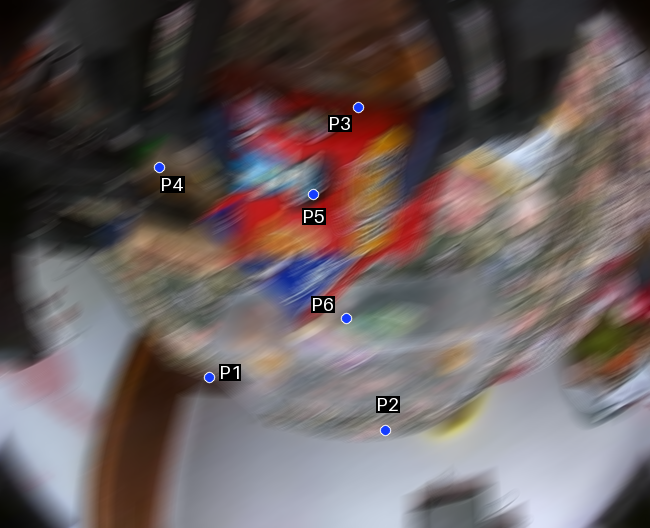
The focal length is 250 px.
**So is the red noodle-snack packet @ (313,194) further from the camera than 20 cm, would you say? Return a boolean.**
false

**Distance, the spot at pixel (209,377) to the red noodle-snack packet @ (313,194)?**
about 226.9 cm

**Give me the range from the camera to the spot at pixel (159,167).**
about 12.5 cm

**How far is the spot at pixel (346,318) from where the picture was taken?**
about 19.0 cm

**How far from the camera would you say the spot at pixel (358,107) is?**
about 8.6 cm

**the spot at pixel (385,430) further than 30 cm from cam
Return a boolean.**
true

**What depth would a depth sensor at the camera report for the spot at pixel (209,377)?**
about 186.6 cm

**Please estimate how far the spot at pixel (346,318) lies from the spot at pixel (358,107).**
about 14.8 cm

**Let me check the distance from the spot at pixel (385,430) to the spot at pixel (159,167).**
about 78.5 cm

